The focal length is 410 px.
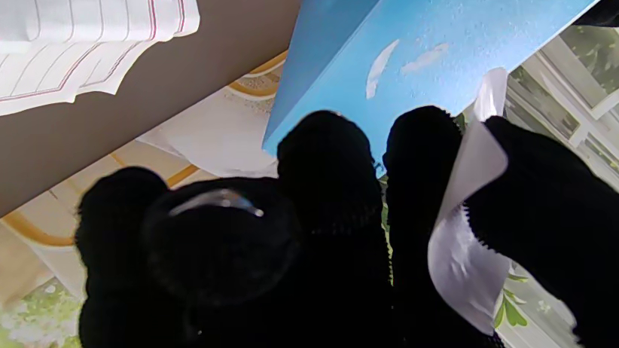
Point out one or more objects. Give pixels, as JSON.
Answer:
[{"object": "white label", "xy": [465, 234]}]

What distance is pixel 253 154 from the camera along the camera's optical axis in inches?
21.12

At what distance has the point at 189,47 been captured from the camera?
15.99 inches

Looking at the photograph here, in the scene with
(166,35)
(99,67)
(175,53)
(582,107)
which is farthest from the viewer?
(582,107)

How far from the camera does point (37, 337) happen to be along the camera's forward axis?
0.397 meters

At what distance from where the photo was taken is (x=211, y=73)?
0.507m

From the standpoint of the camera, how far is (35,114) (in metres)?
0.318

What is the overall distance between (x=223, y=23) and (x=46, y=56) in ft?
0.627

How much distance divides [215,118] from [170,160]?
0.084 m

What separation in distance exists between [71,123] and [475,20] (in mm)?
347

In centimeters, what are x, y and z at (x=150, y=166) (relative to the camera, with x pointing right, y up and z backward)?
(-18.6, 0.9, -49.5)

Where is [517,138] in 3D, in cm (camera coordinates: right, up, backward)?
(4.1, 0.7, -7.9)

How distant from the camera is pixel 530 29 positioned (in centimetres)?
15.4

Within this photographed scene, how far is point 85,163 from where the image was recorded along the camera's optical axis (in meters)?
0.472

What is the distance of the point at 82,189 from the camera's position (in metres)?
0.466

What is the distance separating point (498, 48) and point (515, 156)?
0.344ft

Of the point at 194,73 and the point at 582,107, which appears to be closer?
the point at 194,73

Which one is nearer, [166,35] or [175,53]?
[166,35]
